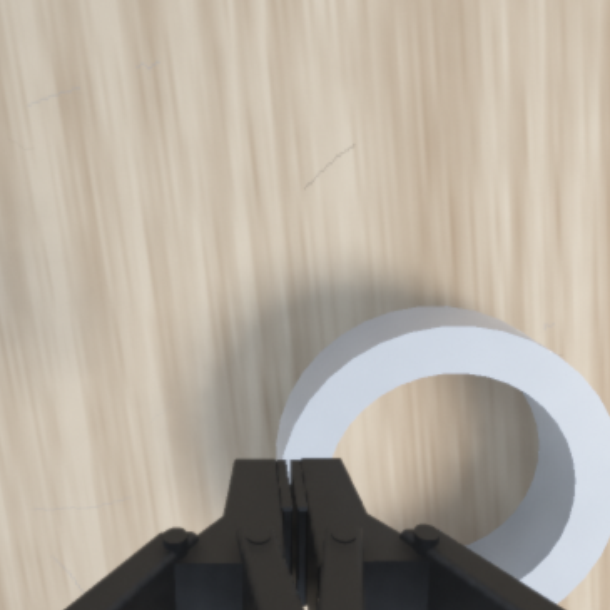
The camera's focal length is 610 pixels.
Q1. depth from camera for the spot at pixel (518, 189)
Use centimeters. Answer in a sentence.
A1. The spot at pixel (518, 189) sits about 19.9 cm away.

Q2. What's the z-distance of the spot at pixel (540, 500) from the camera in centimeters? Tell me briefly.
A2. About 21.7 cm.

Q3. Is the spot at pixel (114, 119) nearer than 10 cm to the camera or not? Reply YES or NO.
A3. NO

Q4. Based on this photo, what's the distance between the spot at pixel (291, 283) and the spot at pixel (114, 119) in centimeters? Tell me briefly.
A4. Close to 7.7 cm.

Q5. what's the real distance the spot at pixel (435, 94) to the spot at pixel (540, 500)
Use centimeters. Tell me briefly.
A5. Close to 13.8 cm.

